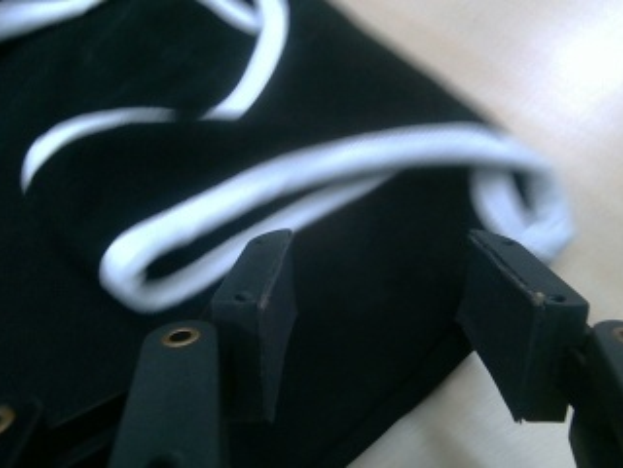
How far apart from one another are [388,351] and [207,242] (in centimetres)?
6.4

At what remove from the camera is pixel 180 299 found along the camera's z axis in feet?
0.395

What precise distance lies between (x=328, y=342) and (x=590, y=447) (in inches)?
2.31

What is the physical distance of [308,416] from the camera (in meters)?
0.096

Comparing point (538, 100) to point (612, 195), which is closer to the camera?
point (612, 195)

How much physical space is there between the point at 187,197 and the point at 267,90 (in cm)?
5.8

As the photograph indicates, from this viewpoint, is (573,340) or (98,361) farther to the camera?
(98,361)

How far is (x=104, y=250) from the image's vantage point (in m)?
0.136

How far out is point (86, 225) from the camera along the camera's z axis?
0.144m

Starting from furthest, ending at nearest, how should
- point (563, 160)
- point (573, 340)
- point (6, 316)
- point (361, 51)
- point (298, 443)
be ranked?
point (361, 51) > point (563, 160) > point (6, 316) > point (298, 443) > point (573, 340)

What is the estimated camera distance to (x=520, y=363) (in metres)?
0.071

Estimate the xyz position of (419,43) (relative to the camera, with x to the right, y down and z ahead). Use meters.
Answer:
(0.049, -0.086, 0.188)

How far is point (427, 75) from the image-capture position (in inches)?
6.80

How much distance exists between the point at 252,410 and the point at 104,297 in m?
0.075

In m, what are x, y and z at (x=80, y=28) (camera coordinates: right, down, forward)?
(-0.107, -0.096, 0.203)

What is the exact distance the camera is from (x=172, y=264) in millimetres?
129

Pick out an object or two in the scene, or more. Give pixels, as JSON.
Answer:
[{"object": "white band", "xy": [318, 195]}]

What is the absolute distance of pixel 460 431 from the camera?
0.115 m
